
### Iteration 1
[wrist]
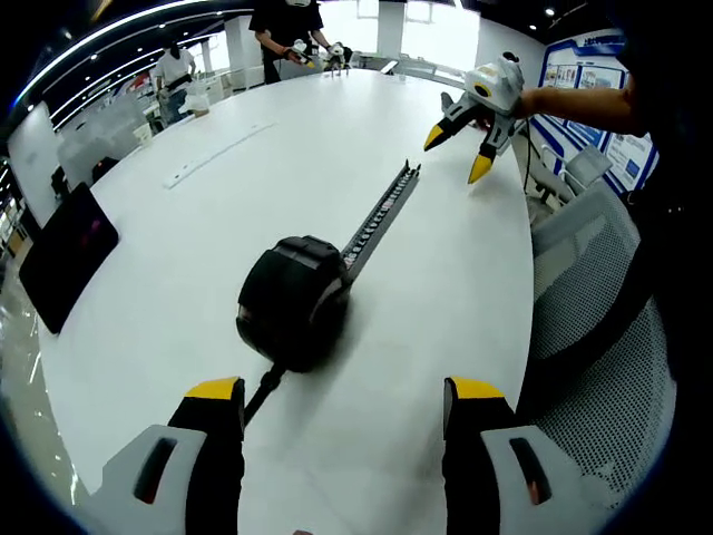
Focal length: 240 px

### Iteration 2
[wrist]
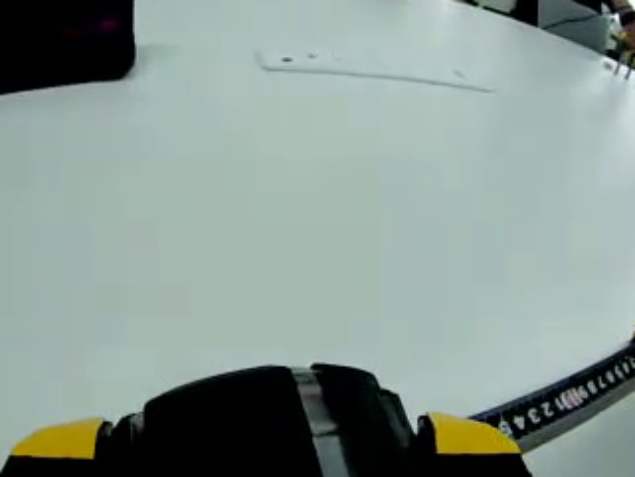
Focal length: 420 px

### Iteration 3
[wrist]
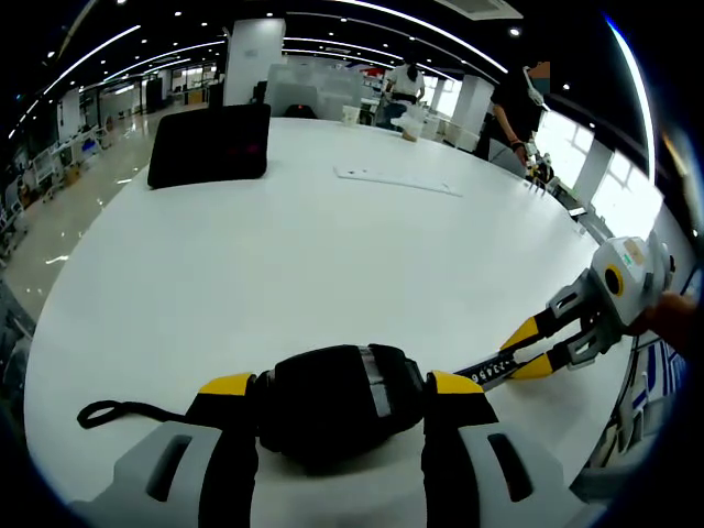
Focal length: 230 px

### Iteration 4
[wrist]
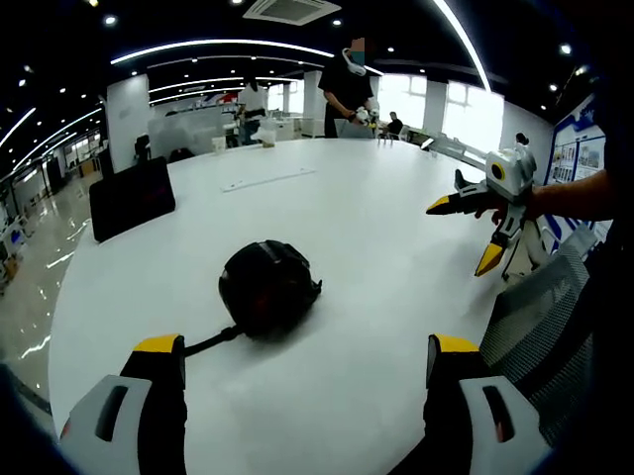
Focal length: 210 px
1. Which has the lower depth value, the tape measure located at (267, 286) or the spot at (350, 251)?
tape measure located at (267, 286)
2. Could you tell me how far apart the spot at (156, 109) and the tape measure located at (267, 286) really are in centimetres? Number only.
672.9
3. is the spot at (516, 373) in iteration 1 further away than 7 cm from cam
yes
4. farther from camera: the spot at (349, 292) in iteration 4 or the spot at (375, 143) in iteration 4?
spot at (375, 143) in iteration 4
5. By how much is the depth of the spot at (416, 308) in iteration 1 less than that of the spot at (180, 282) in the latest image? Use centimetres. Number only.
3.6
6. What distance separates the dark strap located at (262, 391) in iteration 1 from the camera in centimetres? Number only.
15.5
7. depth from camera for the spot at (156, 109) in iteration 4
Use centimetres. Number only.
371.1
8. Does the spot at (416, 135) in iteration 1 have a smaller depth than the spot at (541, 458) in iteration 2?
no
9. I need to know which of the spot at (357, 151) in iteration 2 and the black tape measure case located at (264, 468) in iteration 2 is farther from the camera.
spot at (357, 151) in iteration 2
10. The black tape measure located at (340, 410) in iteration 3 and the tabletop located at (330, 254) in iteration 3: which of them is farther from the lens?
tabletop
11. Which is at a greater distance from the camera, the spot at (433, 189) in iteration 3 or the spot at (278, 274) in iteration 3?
spot at (433, 189) in iteration 3
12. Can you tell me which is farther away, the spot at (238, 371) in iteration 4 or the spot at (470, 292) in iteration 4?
spot at (470, 292) in iteration 4
